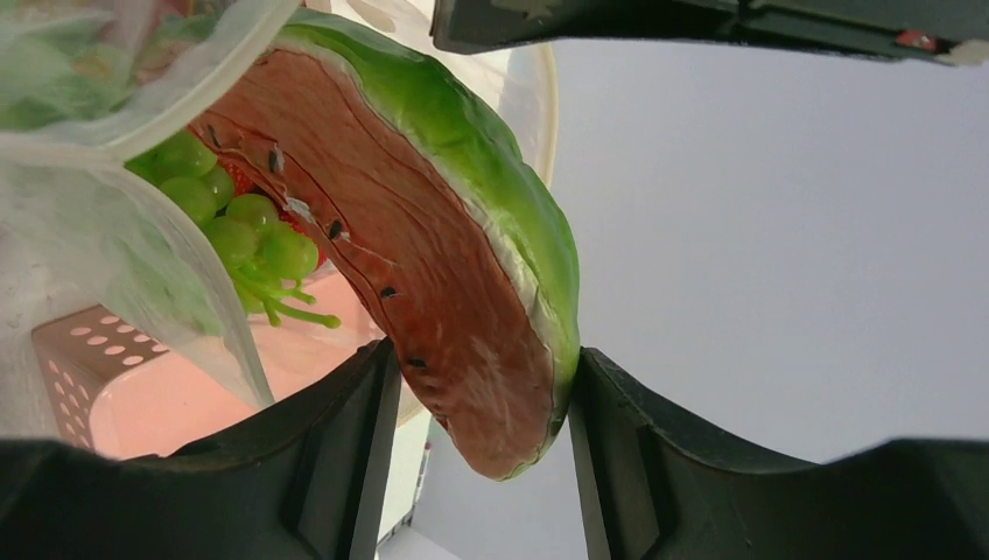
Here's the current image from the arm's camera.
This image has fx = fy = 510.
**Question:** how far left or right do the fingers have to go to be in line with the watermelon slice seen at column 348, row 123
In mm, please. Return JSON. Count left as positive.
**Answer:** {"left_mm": 25}

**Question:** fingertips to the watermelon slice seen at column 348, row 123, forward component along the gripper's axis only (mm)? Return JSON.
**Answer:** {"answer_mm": 6}

